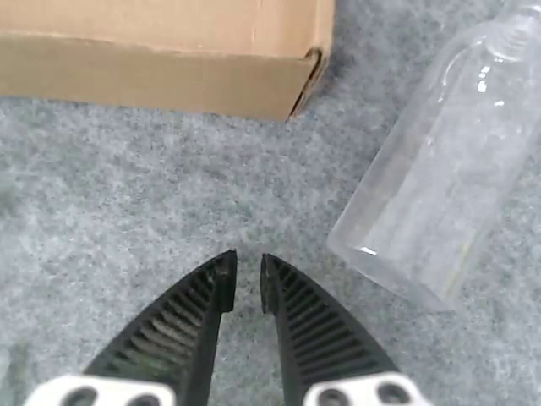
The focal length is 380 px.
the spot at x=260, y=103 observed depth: 14.2 centimeters
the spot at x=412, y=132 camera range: 15.8 centimeters
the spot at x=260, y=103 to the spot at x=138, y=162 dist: 5.4 centimeters
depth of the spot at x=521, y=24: 16.3 centimeters
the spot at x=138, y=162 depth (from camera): 15.1 centimeters
